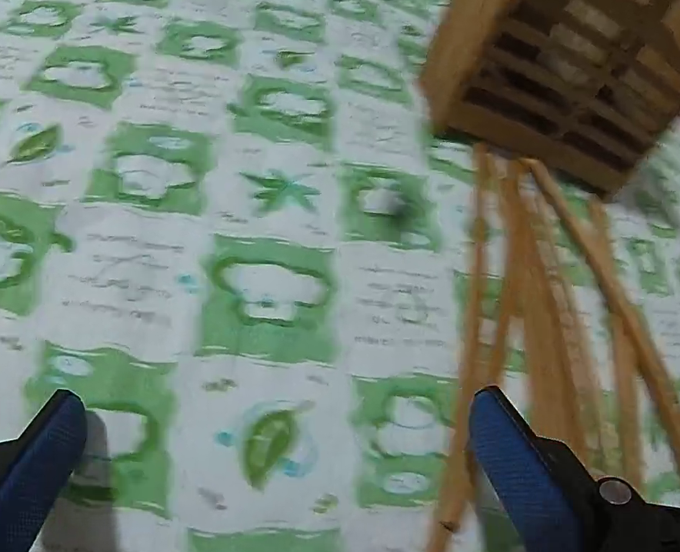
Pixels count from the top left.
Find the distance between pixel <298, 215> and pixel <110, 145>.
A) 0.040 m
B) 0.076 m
B

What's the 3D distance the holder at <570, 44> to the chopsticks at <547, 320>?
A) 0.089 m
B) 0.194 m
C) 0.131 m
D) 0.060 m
C

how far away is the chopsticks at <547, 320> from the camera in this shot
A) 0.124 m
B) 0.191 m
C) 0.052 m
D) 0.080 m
B

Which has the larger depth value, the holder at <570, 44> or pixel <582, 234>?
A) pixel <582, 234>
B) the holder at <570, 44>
A

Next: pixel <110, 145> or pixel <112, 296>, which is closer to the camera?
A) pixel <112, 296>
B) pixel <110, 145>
A

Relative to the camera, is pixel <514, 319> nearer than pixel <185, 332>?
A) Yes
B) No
B

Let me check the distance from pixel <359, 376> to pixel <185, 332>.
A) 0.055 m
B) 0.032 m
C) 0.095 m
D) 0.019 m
A

